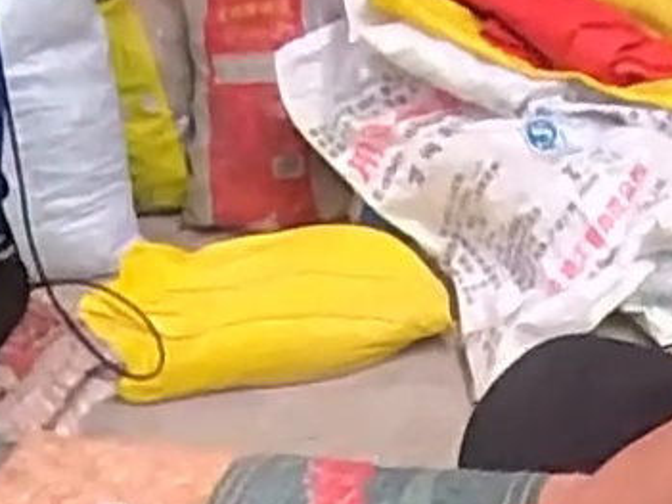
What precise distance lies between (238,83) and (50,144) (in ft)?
1.146

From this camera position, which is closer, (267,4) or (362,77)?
(362,77)

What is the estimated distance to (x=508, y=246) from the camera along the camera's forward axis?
1.582m

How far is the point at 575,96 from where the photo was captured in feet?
5.539

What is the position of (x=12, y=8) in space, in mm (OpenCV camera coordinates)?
(-522, -394, 1773)

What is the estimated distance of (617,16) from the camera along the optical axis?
1860mm

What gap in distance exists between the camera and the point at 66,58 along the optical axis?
1.839 m

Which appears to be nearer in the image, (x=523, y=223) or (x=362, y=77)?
(x=523, y=223)

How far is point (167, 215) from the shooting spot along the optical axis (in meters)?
2.198

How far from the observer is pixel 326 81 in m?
1.741

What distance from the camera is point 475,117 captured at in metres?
1.667

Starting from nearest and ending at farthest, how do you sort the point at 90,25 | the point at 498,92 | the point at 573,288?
1. the point at 573,288
2. the point at 498,92
3. the point at 90,25

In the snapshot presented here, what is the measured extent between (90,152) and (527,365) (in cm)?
147.1

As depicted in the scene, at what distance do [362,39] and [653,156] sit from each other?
488 mm

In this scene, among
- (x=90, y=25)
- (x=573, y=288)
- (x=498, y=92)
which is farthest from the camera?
(x=90, y=25)

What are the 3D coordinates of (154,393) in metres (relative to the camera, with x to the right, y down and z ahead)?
(-0.251, 0.195, 1.540)

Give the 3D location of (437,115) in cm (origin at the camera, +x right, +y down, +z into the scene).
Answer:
(15.9, -21.3, 168.1)

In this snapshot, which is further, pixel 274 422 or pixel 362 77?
pixel 362 77

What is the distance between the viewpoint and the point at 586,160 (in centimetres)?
159.3

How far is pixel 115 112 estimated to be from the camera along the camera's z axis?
78.18 inches

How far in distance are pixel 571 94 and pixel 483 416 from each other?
1.218m

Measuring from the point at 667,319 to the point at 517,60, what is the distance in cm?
46.3

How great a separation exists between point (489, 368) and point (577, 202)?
10.70 inches
